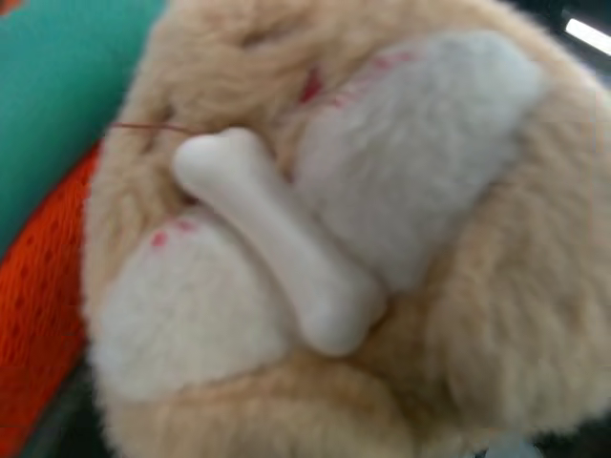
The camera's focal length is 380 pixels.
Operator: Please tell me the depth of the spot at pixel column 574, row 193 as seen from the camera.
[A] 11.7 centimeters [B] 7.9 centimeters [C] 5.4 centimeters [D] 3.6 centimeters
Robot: [B]
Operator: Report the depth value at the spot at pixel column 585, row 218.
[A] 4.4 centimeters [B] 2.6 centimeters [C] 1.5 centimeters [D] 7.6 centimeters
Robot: [D]
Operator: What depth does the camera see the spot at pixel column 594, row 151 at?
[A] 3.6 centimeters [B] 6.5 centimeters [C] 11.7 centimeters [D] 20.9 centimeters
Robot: [B]
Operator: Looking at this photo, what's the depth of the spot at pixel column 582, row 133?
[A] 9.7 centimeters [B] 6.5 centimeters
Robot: [B]
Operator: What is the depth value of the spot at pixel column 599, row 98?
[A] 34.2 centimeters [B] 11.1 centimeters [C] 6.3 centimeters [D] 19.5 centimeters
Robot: [C]
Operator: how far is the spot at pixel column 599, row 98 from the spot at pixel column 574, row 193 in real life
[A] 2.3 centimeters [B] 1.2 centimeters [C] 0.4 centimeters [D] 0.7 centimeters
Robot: [A]
